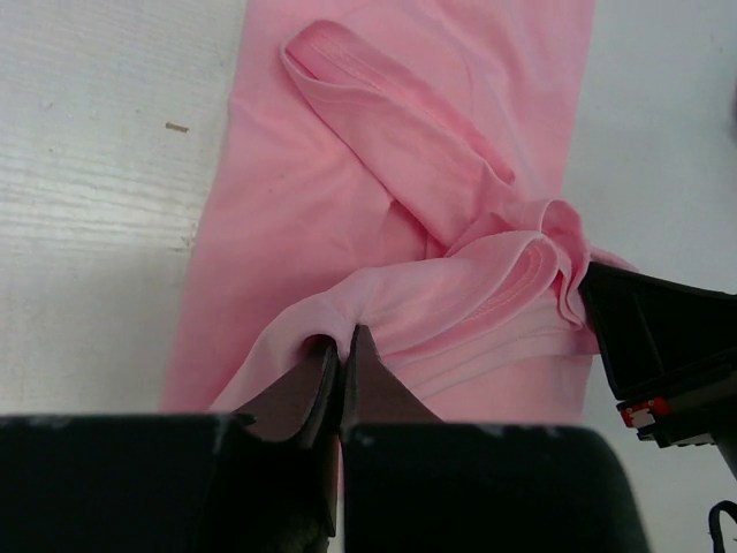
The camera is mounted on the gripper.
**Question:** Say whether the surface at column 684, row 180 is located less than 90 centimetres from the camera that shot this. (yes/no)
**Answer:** Yes

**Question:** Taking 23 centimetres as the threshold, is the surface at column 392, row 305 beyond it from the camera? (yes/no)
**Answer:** No

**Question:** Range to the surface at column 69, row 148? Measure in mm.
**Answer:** 202 millimetres

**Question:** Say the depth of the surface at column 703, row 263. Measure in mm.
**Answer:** 416 millimetres

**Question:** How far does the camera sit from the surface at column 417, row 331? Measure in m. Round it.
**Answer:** 0.18 metres

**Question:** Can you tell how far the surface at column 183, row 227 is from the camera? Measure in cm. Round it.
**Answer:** 22 centimetres

